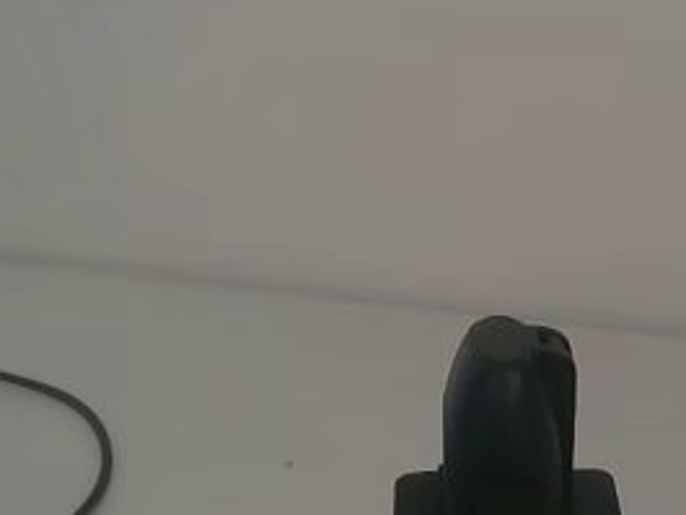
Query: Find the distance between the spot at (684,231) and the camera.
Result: about 49 cm
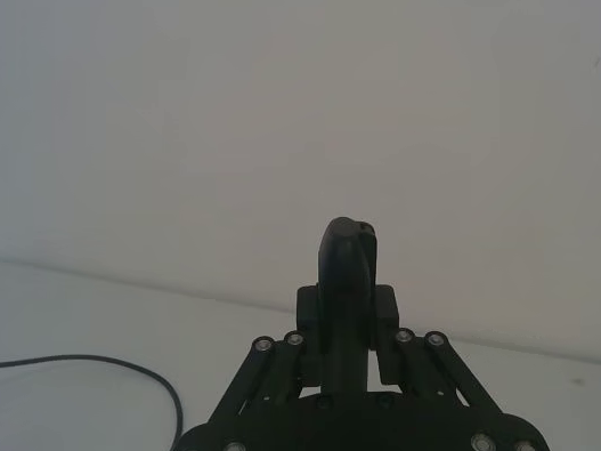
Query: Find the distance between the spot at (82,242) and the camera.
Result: about 56 cm
